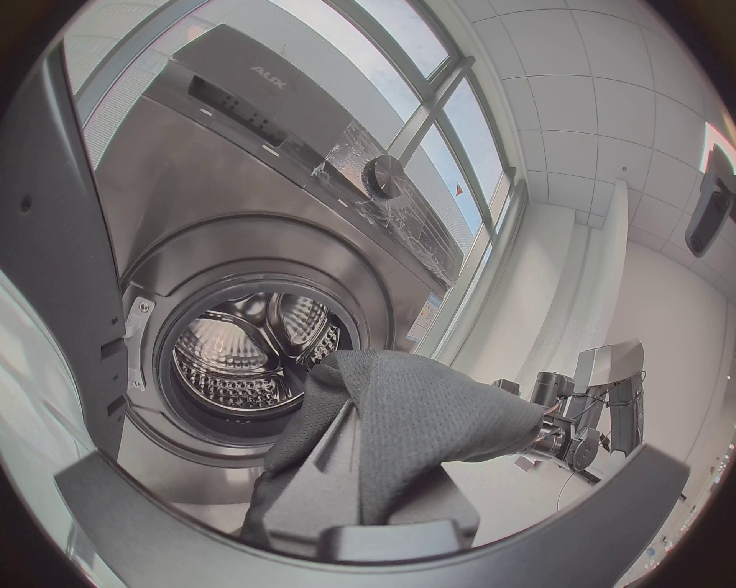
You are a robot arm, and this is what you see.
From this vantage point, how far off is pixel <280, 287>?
About 22.5 cm from the camera.

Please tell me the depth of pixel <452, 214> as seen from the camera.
166.7 cm from the camera.

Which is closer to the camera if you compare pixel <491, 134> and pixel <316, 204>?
That would be pixel <316, 204>.

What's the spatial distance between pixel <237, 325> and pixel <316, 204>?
approx 43.0 cm

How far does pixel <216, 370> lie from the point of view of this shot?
Maybe 46.4 cm.

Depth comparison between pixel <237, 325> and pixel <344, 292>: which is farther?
My answer is pixel <237, 325>.

